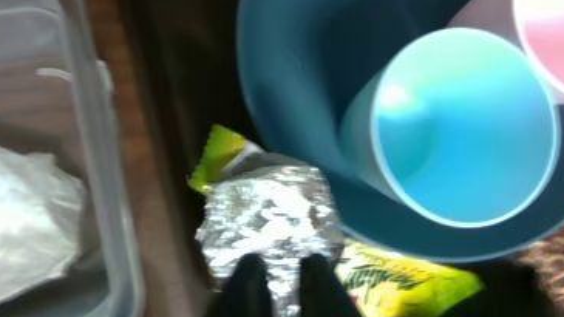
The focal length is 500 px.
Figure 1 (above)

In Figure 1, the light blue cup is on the right.
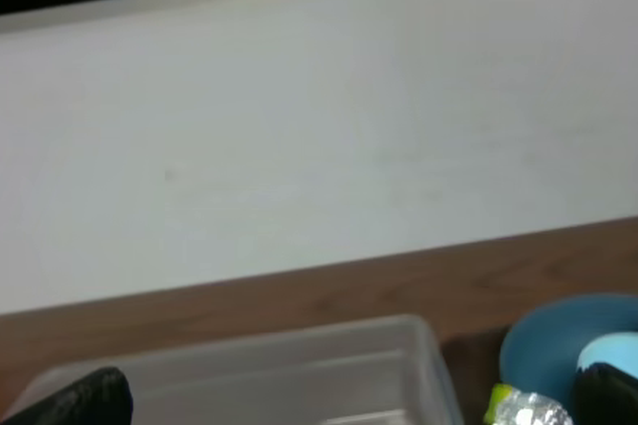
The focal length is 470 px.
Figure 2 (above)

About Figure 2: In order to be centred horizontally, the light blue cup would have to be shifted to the left.
